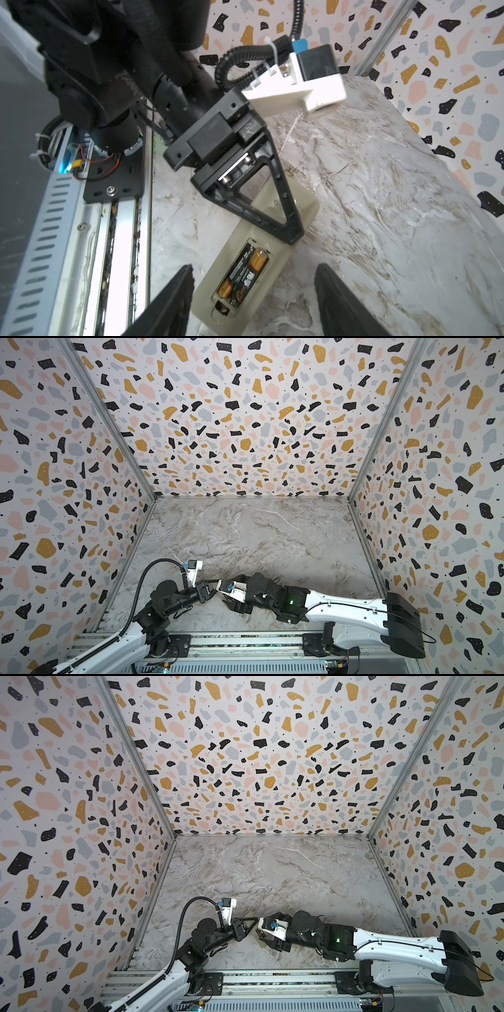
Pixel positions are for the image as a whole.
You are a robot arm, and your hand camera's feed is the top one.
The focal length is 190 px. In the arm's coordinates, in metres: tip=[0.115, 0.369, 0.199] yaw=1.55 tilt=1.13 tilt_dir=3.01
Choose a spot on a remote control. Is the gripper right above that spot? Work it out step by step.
Remote control: pixel (270, 209)
Where the gripper would land: (233, 290)
Error right in the image ≈ 0.020 m
Error up in the image ≈ 0.047 m
Image right, in the arm's axes = (cos(yaw), sin(yaw)) = (cos(1.55), sin(1.55)) = (0.021, 1.000)
Image up, in the arm's axes = (-sin(yaw), cos(yaw)) = (-1.000, 0.021)
Move = error right · image right + error up · image up = 0.020 · (0.021, 1.000) + 0.047 · (-1.000, 0.021) = (-0.047, 0.021) m
Target = tip + move = (0.115, 0.369) + (-0.047, 0.021) = (0.068, 0.390) m
Length of the move = √((-0.047)² + 0.021²) = 0.051 m
Lined up (within 0.02 m)? 0.051 ≥ 0.02, so no
